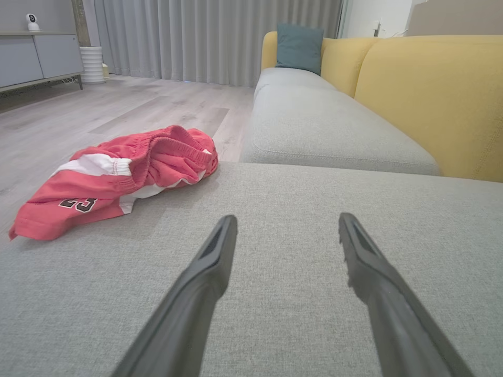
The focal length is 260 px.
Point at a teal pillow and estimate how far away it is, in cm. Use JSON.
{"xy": [299, 46], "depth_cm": 250.1}
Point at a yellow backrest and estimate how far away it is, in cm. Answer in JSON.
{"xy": [474, 104], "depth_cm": 65.7}
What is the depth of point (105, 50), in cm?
318.7
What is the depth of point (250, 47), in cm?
331.3
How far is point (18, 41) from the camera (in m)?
1.690
